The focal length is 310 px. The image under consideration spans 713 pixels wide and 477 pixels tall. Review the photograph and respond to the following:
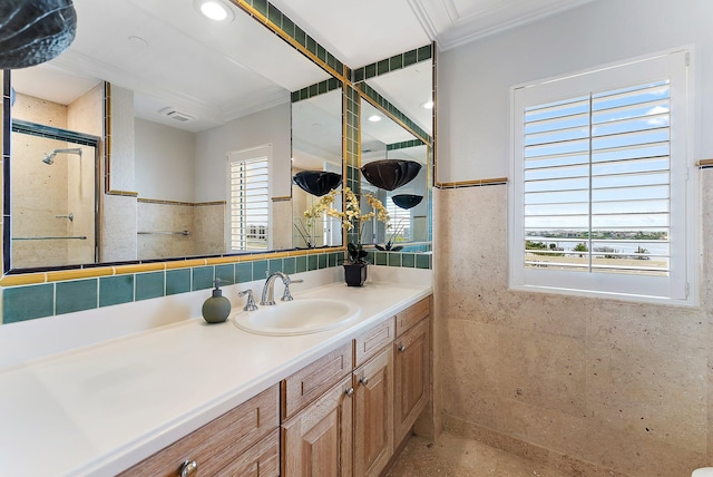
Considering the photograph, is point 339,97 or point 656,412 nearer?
point 656,412

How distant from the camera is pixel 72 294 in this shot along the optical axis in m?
0.91

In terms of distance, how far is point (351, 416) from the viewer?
3.76 feet

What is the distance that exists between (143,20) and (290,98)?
73cm

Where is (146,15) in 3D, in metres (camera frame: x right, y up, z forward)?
(-0.73, 0.78, 1.09)

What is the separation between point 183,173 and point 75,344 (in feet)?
2.18

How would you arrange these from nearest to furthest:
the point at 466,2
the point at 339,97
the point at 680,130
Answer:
the point at 680,130 → the point at 466,2 → the point at 339,97

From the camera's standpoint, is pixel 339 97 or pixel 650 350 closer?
pixel 650 350

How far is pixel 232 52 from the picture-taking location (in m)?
1.38

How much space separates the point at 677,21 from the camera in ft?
4.39

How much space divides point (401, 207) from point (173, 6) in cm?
145

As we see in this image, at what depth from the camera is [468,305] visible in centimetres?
182

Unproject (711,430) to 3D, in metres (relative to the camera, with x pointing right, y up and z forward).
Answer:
(1.48, -0.80, 1.30)

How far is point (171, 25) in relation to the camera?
1.16 metres

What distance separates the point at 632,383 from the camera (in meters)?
1.43

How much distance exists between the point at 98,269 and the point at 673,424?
7.65 feet

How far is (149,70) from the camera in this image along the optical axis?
1.12 metres

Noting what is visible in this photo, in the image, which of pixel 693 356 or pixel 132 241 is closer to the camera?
pixel 132 241

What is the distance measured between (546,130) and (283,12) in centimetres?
145

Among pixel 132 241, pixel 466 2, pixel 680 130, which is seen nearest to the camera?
pixel 132 241

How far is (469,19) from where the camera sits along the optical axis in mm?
1707

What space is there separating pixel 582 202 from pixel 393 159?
3.44 ft

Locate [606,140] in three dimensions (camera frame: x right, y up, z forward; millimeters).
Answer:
(1158, 451, 1443)
